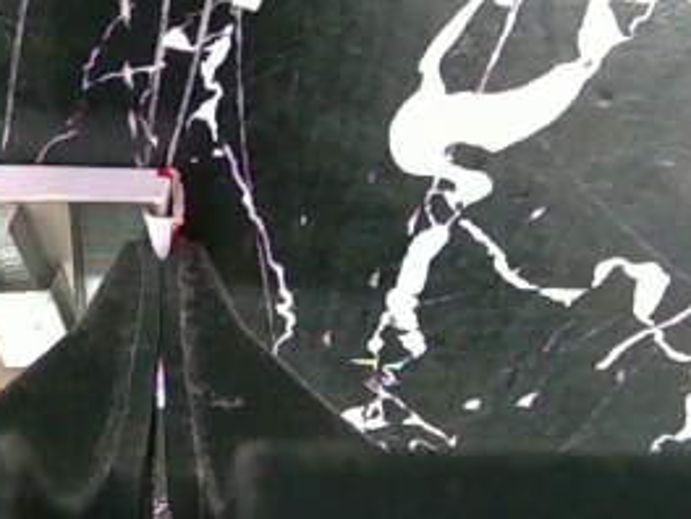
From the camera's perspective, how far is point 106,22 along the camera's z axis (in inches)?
4.88

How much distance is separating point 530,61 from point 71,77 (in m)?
0.06

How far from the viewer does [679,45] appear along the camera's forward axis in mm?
128

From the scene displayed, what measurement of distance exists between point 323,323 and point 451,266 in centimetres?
2.2

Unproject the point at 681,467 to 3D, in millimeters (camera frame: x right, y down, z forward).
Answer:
(11, 7, 37)

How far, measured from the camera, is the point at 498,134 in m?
0.14

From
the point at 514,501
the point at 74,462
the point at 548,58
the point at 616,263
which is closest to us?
the point at 514,501

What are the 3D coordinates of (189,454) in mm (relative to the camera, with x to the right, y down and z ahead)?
(-12, 14, 78)

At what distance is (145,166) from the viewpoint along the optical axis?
0.457 ft

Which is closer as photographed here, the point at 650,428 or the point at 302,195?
the point at 302,195

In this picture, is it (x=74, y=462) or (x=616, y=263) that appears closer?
(x=74, y=462)

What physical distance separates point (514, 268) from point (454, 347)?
1.8 cm

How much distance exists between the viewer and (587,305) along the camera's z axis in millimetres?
157

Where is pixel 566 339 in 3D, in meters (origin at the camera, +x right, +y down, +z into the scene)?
(0.032, 0.011, 0.162)

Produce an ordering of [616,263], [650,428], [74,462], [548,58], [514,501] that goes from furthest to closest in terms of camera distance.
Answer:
1. [650,428]
2. [616,263]
3. [548,58]
4. [74,462]
5. [514,501]

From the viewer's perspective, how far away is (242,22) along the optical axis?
0.409 ft

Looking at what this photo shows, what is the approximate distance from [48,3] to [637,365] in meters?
0.10

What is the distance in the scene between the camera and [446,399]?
171mm

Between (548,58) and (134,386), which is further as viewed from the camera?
(548,58)

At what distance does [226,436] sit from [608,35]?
7.3 cm

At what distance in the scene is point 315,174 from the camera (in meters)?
0.14

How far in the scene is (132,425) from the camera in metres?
0.08
